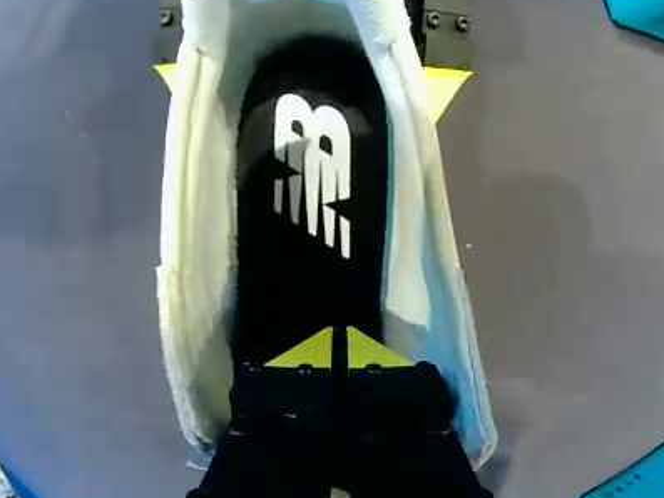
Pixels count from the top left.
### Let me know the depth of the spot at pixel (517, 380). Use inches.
7.3 inches

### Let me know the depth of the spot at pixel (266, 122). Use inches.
4.7 inches

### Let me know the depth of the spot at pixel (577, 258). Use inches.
6.8 inches

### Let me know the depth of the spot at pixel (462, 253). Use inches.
6.7 inches

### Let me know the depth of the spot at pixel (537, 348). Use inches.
7.1 inches

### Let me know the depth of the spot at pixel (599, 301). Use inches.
7.0 inches

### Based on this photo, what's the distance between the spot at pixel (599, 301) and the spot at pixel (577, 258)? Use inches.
1.6 inches

